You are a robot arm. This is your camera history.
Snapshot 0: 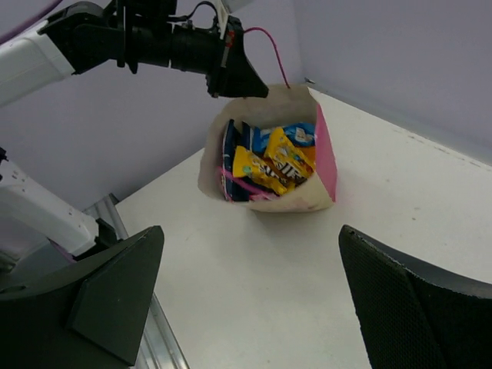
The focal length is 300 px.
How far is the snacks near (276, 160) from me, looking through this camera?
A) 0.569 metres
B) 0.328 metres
A
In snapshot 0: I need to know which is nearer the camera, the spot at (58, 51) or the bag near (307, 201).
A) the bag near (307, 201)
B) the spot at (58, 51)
B
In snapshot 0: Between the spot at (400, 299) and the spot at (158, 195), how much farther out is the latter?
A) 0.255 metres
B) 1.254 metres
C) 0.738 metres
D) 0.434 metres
C
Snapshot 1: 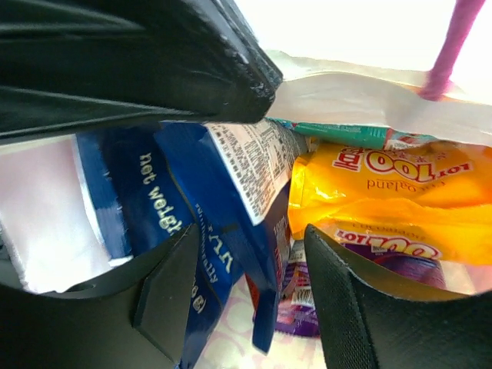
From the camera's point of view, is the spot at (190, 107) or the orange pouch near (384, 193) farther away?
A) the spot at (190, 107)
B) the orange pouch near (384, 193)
B
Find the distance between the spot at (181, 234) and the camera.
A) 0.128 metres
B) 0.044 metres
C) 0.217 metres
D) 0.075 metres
A
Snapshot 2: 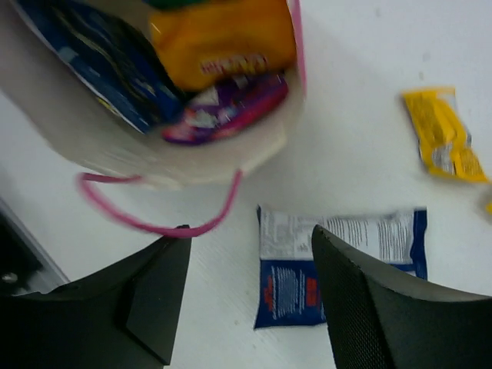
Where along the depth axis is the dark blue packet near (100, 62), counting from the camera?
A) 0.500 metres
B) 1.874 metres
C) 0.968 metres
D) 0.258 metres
D
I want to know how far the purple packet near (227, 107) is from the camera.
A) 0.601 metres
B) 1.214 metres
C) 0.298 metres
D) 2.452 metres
C
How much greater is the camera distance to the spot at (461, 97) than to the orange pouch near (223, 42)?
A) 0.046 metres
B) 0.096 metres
B
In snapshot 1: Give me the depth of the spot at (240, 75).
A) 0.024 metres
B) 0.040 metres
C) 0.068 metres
C
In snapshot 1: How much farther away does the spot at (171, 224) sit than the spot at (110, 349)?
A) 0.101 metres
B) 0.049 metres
A
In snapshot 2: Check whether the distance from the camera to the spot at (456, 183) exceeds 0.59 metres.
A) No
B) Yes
A
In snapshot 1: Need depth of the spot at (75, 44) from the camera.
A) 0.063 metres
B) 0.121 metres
A
